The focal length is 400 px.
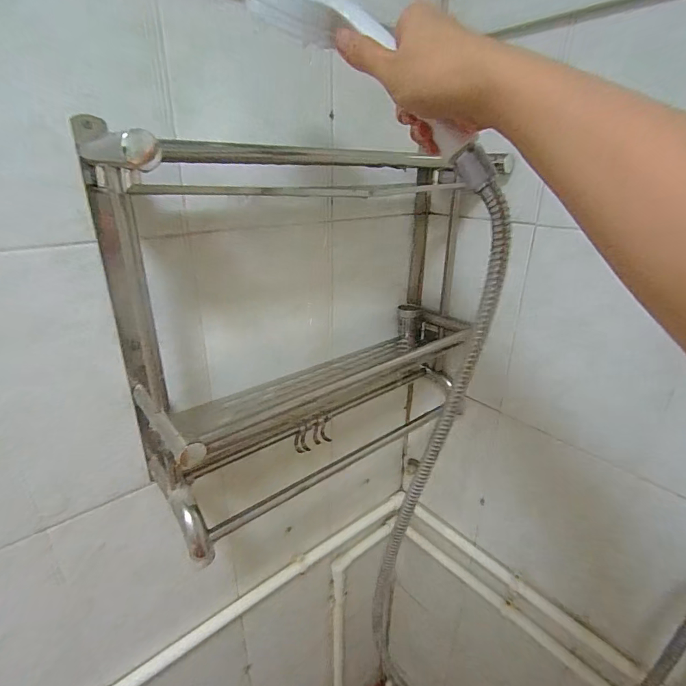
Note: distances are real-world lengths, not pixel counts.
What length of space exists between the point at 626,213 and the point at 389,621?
46.67 inches

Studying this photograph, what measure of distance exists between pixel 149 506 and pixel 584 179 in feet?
1.800

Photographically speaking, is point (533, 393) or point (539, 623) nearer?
point (533, 393)

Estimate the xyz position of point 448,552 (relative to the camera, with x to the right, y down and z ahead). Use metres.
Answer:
(0.212, 0.423, 0.810)

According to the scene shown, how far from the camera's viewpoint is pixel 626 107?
171 mm

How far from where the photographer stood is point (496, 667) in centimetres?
78.5

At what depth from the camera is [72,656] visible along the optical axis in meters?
0.501

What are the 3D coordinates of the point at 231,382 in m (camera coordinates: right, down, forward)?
(-0.147, 0.052, 0.527)

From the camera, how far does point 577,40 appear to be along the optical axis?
479 mm

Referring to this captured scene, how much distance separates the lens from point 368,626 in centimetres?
111.1

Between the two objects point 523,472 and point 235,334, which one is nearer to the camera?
point 235,334

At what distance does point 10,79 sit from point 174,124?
127 millimetres

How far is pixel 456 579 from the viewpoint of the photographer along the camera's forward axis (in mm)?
816

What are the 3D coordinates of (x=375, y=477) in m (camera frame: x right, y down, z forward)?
(0.064, 0.265, 0.793)

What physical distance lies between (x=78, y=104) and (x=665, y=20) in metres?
0.580

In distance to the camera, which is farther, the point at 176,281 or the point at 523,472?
the point at 523,472

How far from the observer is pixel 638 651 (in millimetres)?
552

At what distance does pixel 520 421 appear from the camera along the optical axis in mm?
637

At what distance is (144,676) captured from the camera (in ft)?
1.888

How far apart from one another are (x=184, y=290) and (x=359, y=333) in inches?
11.40

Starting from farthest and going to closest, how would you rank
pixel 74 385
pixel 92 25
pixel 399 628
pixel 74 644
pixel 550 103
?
1. pixel 399 628
2. pixel 74 644
3. pixel 74 385
4. pixel 92 25
5. pixel 550 103

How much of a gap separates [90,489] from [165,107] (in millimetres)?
416

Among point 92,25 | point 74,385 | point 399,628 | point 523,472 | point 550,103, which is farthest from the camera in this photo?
point 399,628
